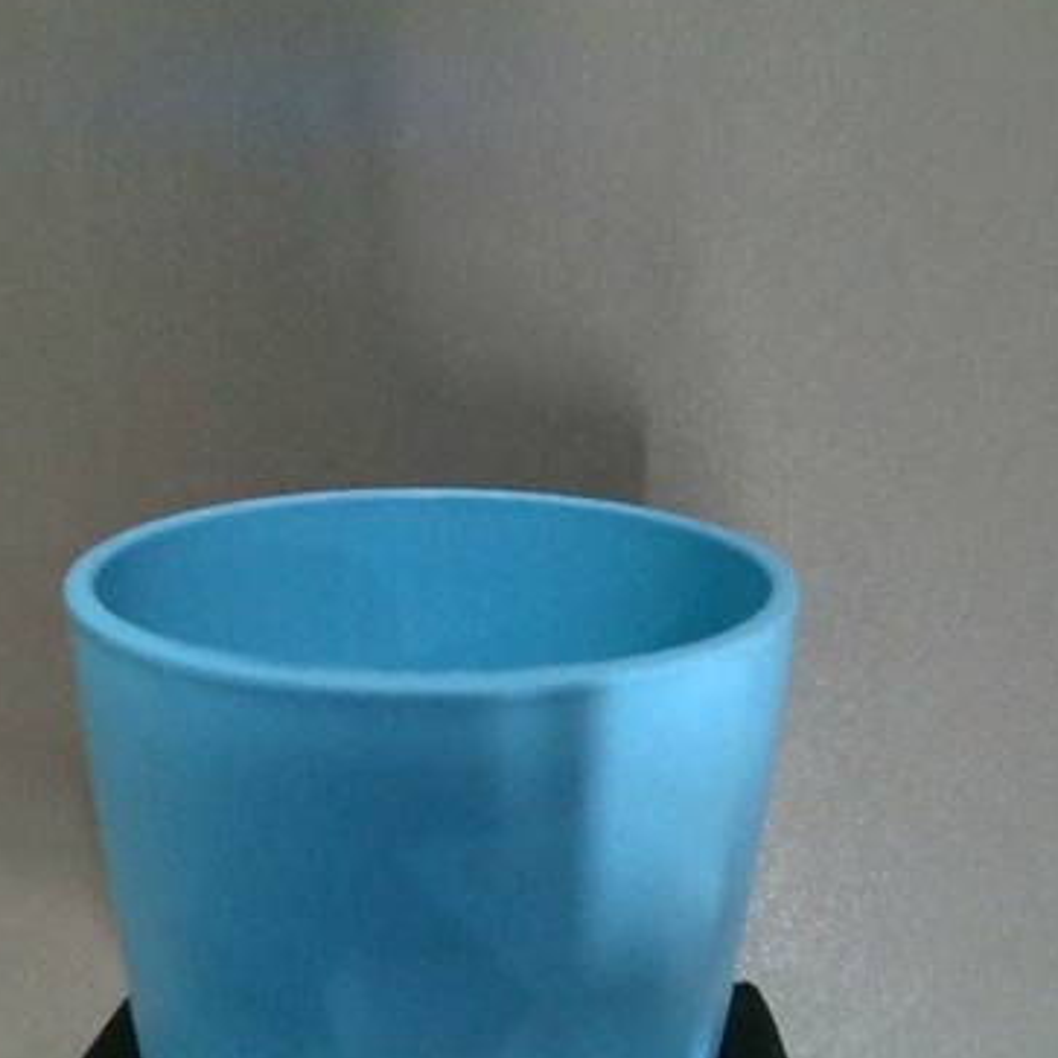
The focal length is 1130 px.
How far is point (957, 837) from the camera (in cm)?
18.3
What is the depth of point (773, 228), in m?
0.167
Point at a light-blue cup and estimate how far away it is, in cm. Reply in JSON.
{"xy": [432, 744], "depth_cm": 9.5}
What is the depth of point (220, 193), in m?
0.163
